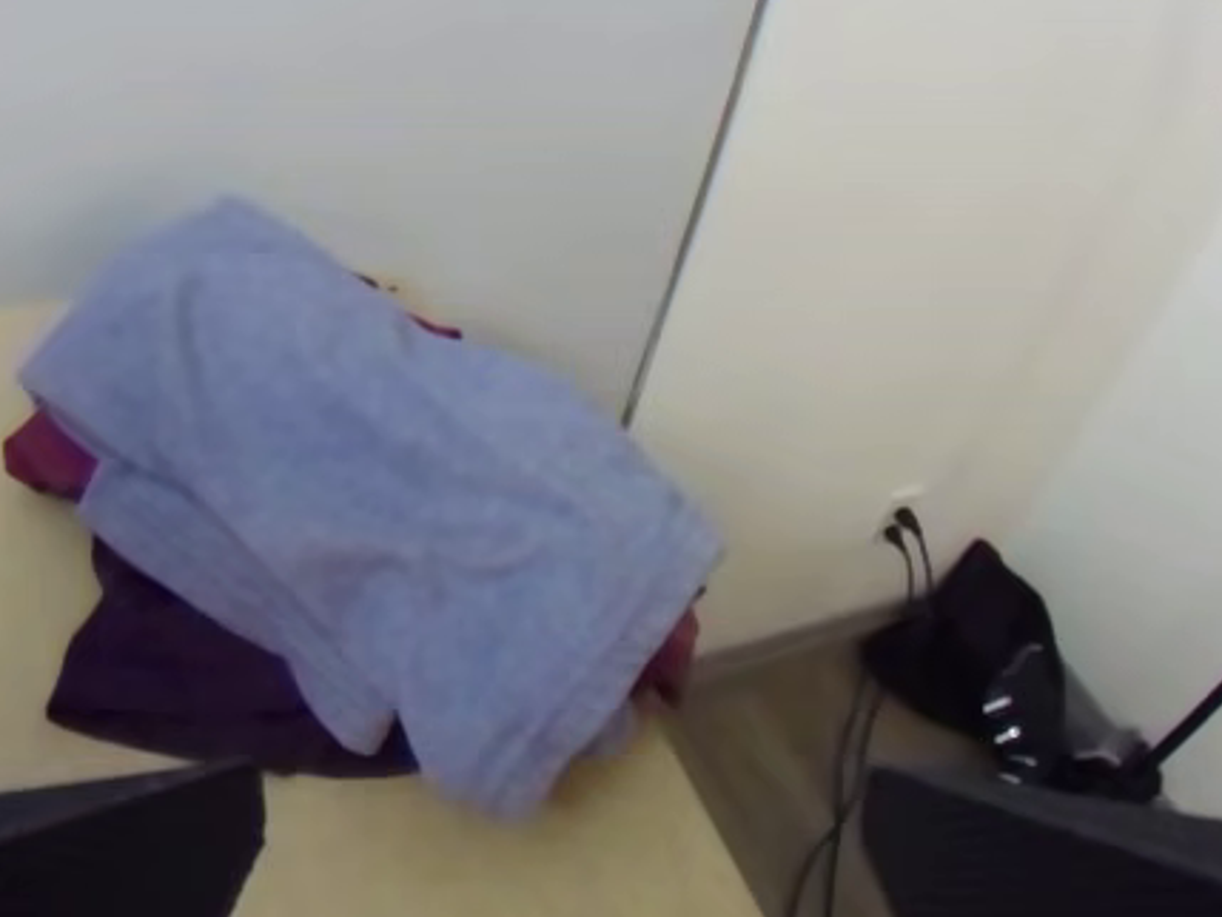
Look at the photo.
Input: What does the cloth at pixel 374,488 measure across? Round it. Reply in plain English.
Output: My estimate is 0.15 m.
